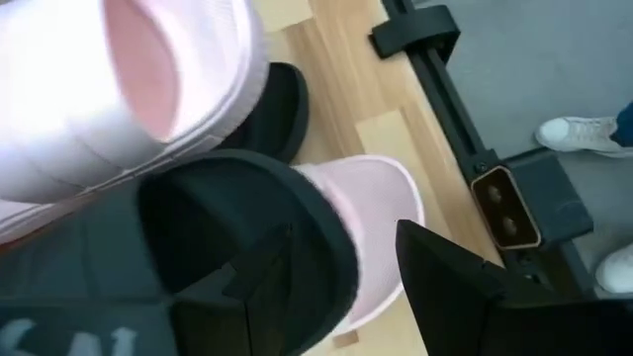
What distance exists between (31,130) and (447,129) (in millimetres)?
222

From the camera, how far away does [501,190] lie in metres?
0.165

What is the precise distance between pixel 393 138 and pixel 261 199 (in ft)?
0.423

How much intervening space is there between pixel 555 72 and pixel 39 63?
141.6cm

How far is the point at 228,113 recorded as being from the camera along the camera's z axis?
13.5 centimetres

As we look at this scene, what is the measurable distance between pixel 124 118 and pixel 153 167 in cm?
2.7

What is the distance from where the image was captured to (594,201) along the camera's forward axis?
3.326ft

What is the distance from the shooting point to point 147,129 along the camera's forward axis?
129 mm

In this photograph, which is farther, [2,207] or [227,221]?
[2,207]

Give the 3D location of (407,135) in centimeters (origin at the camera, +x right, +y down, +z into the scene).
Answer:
(6.2, -3.1, 22.2)

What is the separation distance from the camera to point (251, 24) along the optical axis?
0.411ft

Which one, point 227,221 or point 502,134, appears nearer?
point 227,221

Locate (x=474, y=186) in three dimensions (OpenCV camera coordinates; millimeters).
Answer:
(94, 3, 192)

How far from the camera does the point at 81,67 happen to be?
0.122 m

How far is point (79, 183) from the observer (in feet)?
0.455

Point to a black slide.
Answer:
(248,248)

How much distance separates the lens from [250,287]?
0.063 meters

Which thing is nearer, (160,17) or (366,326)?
(160,17)
